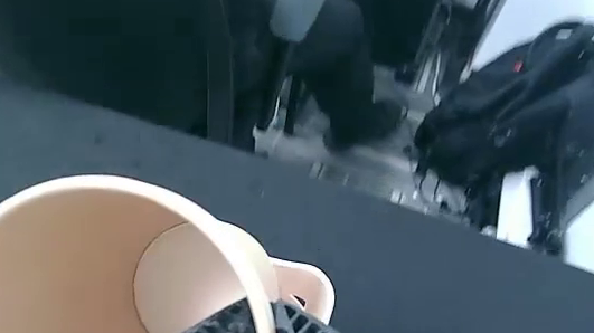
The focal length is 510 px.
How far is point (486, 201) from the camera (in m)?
1.299
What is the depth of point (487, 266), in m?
0.429
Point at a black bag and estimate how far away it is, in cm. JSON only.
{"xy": [502, 121], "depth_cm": 118.0}
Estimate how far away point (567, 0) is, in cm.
130.1
